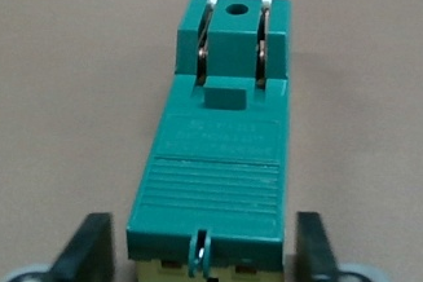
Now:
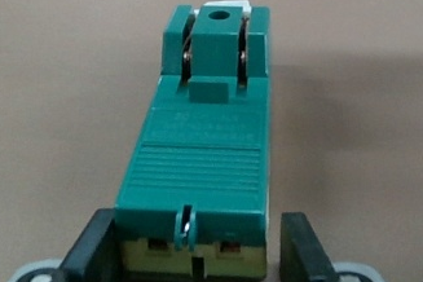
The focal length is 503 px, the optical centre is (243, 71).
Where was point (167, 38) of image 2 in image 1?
[182, 35]
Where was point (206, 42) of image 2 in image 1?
[223, 40]
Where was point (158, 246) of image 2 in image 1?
[171, 265]
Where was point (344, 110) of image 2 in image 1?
[366, 106]
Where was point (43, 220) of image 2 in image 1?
[55, 226]
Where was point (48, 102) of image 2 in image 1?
[60, 92]
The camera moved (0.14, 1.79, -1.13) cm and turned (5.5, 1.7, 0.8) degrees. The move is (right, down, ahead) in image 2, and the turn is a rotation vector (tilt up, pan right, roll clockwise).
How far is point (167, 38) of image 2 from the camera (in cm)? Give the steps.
Same point in image 1: (182, 35)
Lens distortion: small
With the camera's turn undone = (182, 35) rotated by (-5.5, -1.7, -0.8) degrees = (167, 84)
Disparity in y = 84 - 38 = 46 px
Pixels from centre = 84 - 71 = 13 px
Depth = (focal length * move down - pixels from centre * move ahead) / disparity = (503 * 1.79 - 13 * (-1.13)) / 46 = (900.37 - (-14.69)) / 46 = 915.06 / 46 = 19.9 cm
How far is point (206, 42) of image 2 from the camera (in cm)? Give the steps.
Same point in image 1: (223, 40)
Lens distortion: small
With the camera's turn undone = (223, 40) rotated by (-5.5, -1.7, -0.8) degrees = (208, 89)
Disparity in y = 89 - 42 = 47 px
Pixels from centre = 89 - 71 = 18 px
Depth = (focal length * move down - pixels from centre * move ahead) / disparity = (503 * 1.79 - 18 * (-1.13)) / 47 = (900.37 - (-20.34)) / 47 = 920.71 / 47 = 19.6 cm
